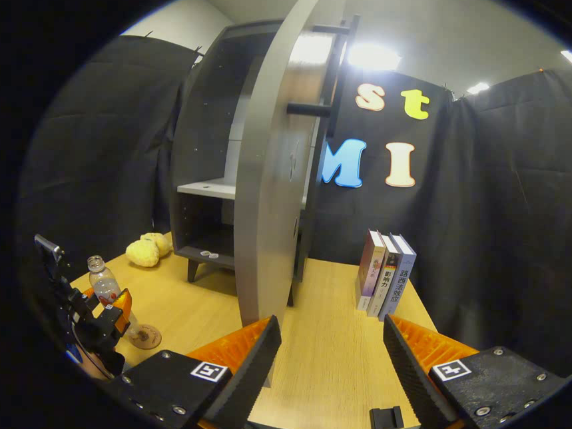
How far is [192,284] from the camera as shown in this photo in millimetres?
561

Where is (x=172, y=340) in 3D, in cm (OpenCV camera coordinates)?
(-27.5, 30.0, 34.5)

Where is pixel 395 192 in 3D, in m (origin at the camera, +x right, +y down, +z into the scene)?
(0.516, -0.124, 0.919)

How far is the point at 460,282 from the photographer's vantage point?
63.6 centimetres

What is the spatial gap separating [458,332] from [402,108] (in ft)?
4.461

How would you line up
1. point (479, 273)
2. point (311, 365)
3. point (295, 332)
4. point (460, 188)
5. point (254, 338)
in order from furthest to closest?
point (460, 188) → point (479, 273) → point (295, 332) → point (311, 365) → point (254, 338)

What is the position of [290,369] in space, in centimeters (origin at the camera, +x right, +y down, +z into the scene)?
(-1.3, 34.9, 32.3)

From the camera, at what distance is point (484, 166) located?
614 millimetres

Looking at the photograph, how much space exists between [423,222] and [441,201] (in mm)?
156

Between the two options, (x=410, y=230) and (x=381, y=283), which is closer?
(x=381, y=283)

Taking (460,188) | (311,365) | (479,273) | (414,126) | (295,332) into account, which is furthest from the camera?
(414,126)

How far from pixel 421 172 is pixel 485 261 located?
600 millimetres

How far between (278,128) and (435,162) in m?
1.151

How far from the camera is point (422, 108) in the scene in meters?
0.935

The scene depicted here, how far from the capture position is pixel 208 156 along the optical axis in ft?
1.785

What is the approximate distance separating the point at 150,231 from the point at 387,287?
104.6 cm

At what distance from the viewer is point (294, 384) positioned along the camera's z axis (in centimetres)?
28.3

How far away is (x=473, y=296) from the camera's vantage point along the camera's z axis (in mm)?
548

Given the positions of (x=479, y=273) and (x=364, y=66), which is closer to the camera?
(x=479, y=273)

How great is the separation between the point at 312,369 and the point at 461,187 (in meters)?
1.020

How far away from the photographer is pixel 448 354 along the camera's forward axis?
0.057 meters

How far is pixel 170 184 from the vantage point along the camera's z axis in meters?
0.430
